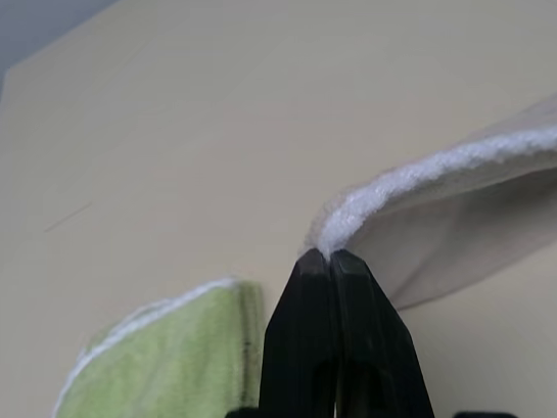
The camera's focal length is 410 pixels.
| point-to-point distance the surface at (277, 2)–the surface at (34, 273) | 34.7 cm |
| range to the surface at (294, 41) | 36.8 cm |
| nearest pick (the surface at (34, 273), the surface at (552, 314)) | The surface at (552, 314) |
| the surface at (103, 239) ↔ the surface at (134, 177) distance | 6.2 cm |
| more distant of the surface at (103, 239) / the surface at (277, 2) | The surface at (277, 2) |
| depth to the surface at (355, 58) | 32.0 cm |
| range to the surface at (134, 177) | 35.5 cm |
